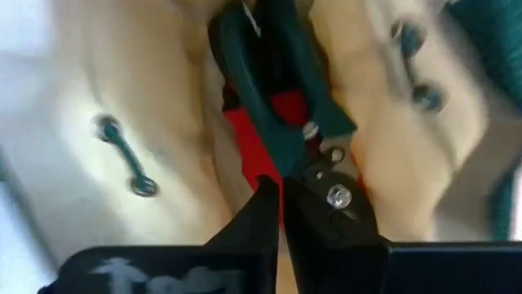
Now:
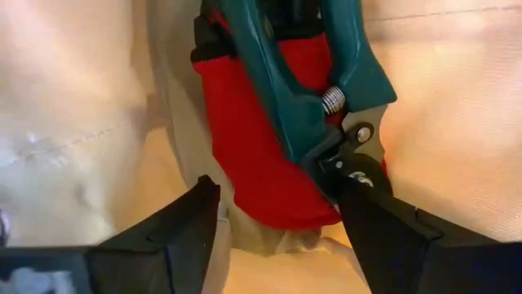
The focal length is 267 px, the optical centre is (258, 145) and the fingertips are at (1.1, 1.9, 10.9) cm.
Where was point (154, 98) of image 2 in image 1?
[204, 132]
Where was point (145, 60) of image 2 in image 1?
[198, 109]
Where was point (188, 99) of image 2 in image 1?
[226, 134]
